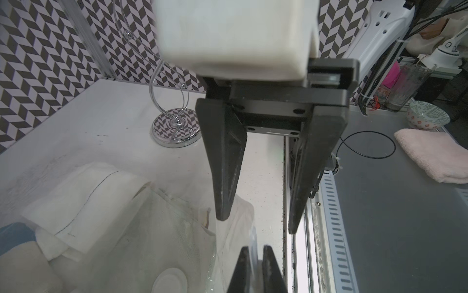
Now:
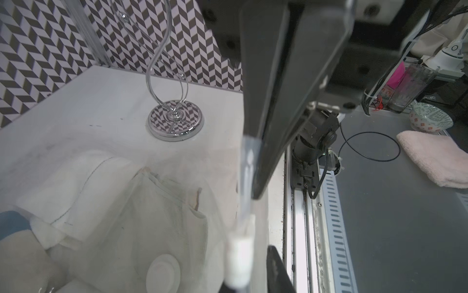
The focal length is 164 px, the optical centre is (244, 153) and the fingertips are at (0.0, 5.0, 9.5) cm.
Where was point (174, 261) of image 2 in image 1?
[181, 274]
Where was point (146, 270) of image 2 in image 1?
[153, 282]
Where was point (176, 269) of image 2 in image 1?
[184, 282]
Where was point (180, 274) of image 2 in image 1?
[187, 286]
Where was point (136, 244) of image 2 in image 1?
[142, 257]
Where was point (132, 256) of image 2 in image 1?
[138, 269]
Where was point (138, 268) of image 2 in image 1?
[144, 281]
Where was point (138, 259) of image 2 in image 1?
[144, 271]
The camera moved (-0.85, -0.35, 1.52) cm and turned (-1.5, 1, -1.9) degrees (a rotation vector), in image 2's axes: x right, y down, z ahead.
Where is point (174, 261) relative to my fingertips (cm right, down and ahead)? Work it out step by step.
In image 1: (181, 274)
Lens distortion: small
Without the rotation = (181, 274) rotated by (1.5, -1, 1.9) degrees = (175, 266)
Disparity in y = 266 − 261 = 5 px, too small to triangulate
Estimated depth ≈ 27.3 cm
Right of the camera ≈ -11.7 cm
Down from the camera ≈ 16.9 cm
From the fingertips = (right, down, depth) − fingertips = (-11.7, 16.9, 27.3) − (0.0, 5.0, 9.5) = (-11.7, 11.9, 17.8) cm
Is that point where the fingertips would close? no
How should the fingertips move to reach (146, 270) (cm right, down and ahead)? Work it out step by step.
In image 1: (153, 282)
Lens distortion: small
Without the rotation = (153, 282) rotated by (1.5, -1, 1.9) degrees = (147, 273)
Disparity in y = 273 − 270 = 3 px, too small to triangulate
Estimated depth ≈ 26.0 cm
Right of the camera ≈ -15.6 cm
Down from the camera ≈ 17.4 cm
From the fingertips = (right, down, depth) − fingertips = (-15.6, 17.4, 26.0) − (0.0, 5.0, 9.5) = (-15.6, 12.4, 16.5) cm
Is that point where the fingertips would close? no
